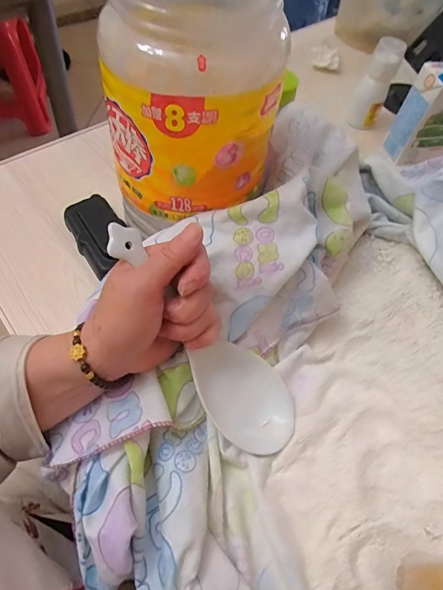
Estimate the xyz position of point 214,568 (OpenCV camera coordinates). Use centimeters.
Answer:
(-0.5, 17.0, 26.6)

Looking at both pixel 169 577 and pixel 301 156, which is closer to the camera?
pixel 169 577

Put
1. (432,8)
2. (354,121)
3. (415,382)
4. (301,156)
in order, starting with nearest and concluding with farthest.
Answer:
1. (415,382)
2. (301,156)
3. (354,121)
4. (432,8)

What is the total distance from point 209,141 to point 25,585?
29.2 cm

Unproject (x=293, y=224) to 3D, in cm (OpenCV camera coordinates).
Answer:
(5.8, -5.8, 32.1)

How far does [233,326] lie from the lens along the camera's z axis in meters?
0.32

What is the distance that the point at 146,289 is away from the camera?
25.1cm

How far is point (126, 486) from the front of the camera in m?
0.27

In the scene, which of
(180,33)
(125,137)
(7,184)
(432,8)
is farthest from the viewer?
(432,8)

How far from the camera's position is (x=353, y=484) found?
1.025 feet

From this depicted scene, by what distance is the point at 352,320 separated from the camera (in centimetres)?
37.3

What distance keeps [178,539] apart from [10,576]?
95mm

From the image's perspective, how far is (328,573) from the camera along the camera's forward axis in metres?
0.28

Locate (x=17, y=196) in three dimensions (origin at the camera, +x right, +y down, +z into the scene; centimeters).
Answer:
(-23.8, -11.4, 44.5)

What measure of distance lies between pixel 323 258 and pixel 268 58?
0.571ft

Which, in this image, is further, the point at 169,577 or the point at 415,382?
the point at 415,382

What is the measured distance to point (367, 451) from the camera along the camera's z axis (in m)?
0.33

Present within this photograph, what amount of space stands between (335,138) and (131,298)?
0.29 metres

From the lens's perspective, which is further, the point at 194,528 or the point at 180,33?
the point at 194,528

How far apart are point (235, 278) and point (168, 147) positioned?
11.3 cm

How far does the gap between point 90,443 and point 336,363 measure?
0.22 meters

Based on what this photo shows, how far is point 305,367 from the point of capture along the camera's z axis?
0.37m

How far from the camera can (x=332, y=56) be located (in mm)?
575
